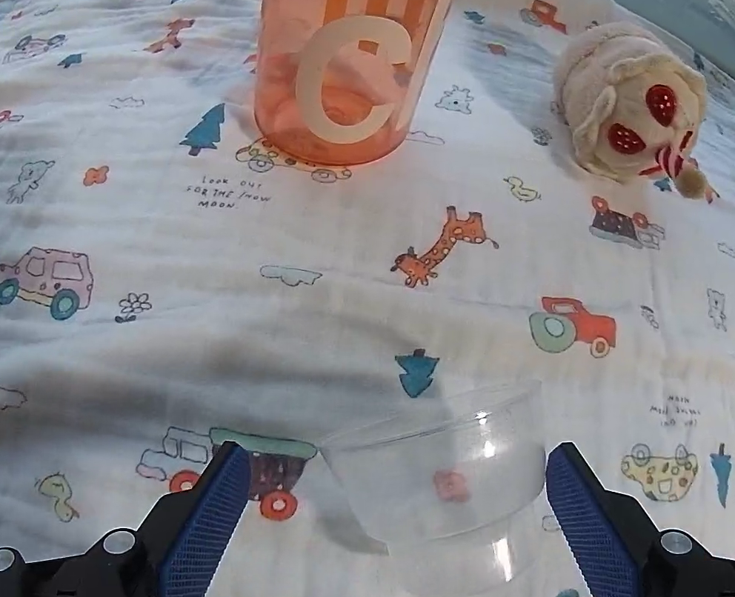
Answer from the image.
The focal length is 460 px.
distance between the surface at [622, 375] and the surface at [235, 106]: 8.6 inches
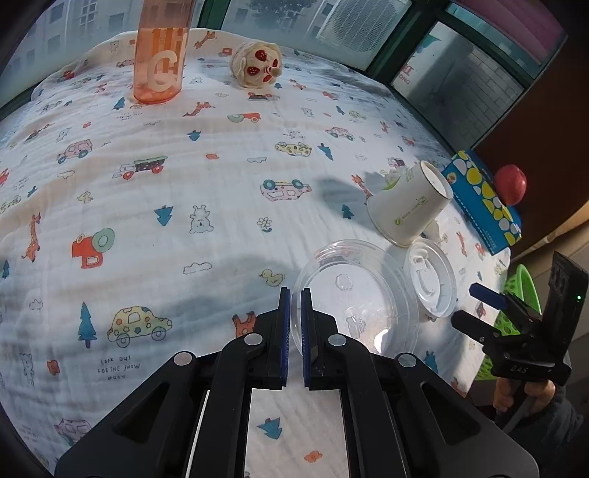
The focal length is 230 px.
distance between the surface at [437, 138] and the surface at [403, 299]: 27.3 inches
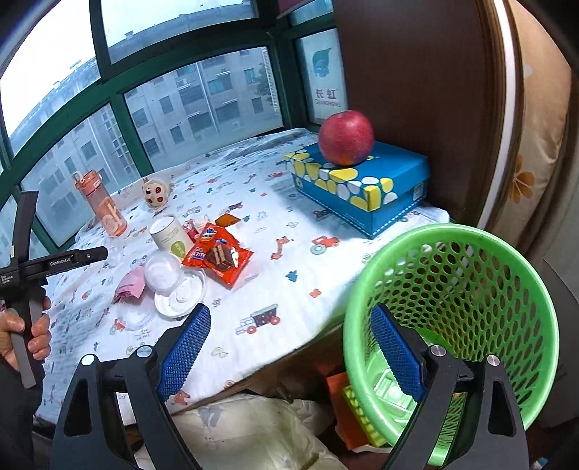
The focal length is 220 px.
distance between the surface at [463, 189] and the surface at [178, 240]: 18.2 inches
